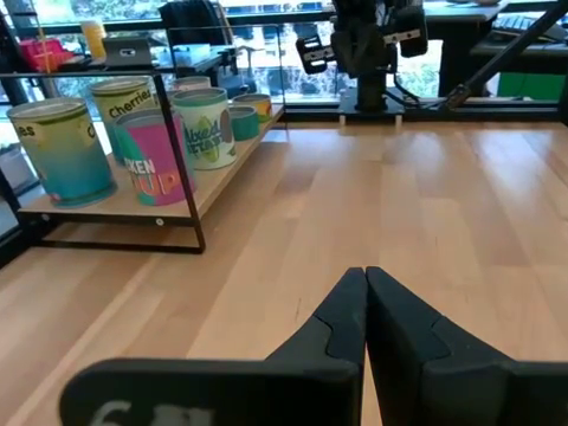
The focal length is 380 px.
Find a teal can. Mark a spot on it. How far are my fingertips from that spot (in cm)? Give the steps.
Where the fingertips would meet: pixel (360, 283), depth ≈ 11.0 cm
Teal can: pixel (52, 122), depth ≈ 35.4 cm
Forward = object depth - fingertip depth = 35.4 - 11.0 = 24.4 cm
Right of the fingertips ≈ -26.5 cm
Down from the fingertips ≈ -10.7 cm
Straight-line distance = √(forward² + right² + down²) = √(24.4² + (-26.5)² + (-10.7)²) = 37.6 cm
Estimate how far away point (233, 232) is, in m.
0.429
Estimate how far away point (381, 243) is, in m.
0.400
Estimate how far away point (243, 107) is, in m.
0.591
